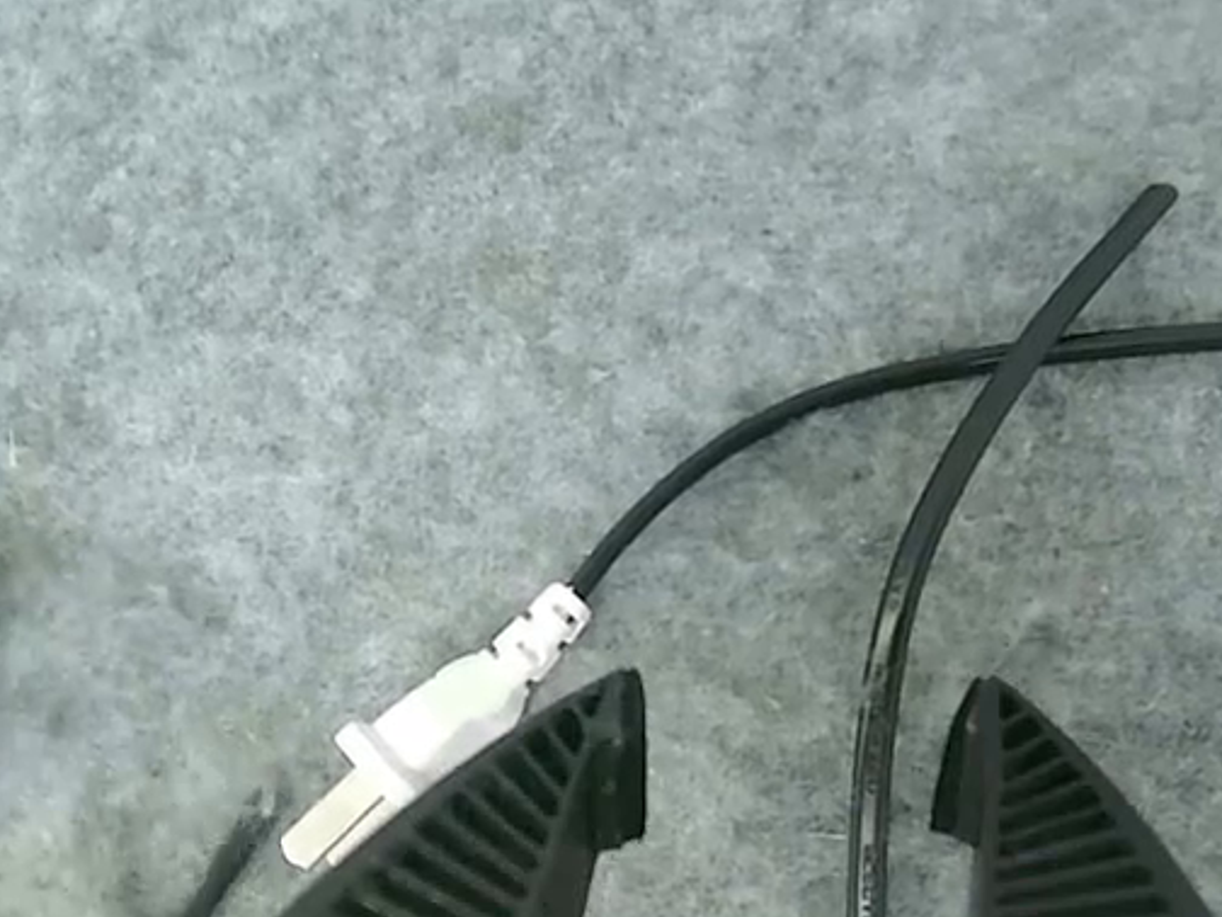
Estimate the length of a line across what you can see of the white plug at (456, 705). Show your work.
Real size ≈ 6.2 cm
Endpoints: (282, 840), (586, 606)
Apparent size = √((586 − 282)² + (840 − 606)²) = 384 px
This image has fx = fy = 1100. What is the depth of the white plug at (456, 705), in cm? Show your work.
Distance = focal length × real size / apparent size = 1100 × 6.2 / 384 = 17.8 cm
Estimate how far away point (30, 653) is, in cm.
18.7
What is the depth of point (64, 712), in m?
0.185
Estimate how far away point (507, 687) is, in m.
0.164
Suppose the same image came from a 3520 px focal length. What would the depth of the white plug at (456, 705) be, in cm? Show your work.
Distance = focal length × real size / apparent size = 3520 × 6.2 / 384 = 56.8 cm
